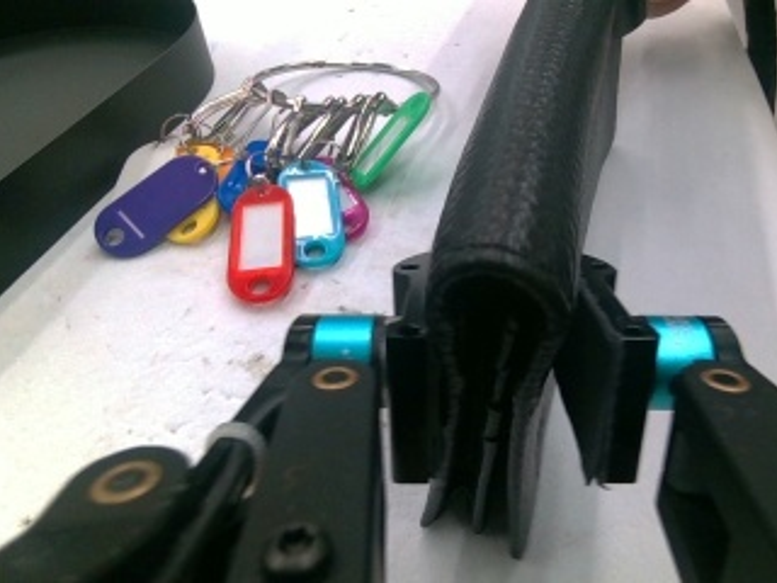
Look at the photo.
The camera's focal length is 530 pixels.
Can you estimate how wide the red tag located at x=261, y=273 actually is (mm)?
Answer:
~20mm.
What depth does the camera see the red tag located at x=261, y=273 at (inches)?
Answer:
~6.8in.
